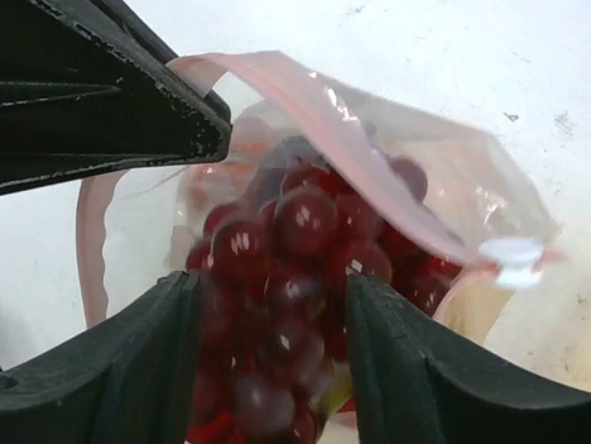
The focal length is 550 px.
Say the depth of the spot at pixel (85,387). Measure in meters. 0.069 m
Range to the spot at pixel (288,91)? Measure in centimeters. 13.9 cm
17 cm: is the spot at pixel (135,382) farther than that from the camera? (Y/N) N
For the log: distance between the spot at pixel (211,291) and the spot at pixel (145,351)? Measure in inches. 2.6 in
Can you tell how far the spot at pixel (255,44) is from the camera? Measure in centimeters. 48.0 cm
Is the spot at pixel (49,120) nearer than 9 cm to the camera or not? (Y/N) N
